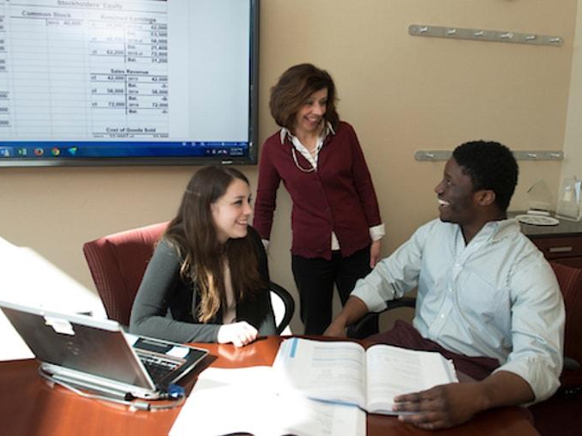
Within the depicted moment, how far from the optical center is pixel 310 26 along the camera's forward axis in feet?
8.88

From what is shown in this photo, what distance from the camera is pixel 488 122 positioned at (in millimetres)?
3084

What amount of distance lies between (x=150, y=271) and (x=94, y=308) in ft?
3.71

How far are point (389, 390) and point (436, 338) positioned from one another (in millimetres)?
599

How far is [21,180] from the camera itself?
8.31ft

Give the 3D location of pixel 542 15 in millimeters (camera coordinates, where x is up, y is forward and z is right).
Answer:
(1072, 3043, 1334)

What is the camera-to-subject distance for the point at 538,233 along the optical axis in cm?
267

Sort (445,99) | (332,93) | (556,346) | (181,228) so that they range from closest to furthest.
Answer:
(556,346) < (181,228) < (332,93) < (445,99)

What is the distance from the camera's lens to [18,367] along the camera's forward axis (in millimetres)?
1391

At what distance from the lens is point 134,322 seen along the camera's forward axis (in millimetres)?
1688

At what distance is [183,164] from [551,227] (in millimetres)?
1787

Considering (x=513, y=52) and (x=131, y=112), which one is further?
(x=513, y=52)

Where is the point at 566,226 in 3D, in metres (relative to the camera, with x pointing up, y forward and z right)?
(-0.04, 2.87, 1.38)

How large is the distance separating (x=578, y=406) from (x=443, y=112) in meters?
1.60

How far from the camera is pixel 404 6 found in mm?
2817

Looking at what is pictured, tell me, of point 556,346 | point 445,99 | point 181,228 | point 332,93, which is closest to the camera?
point 556,346

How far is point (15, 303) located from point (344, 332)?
954 millimetres

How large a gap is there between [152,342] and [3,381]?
1.12 feet

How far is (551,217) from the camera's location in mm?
3007

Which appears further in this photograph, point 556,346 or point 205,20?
point 205,20

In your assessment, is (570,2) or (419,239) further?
(570,2)

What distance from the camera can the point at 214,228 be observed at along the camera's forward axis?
6.17 ft

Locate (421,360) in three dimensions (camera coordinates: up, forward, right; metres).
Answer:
(-0.34, 1.37, 0.31)
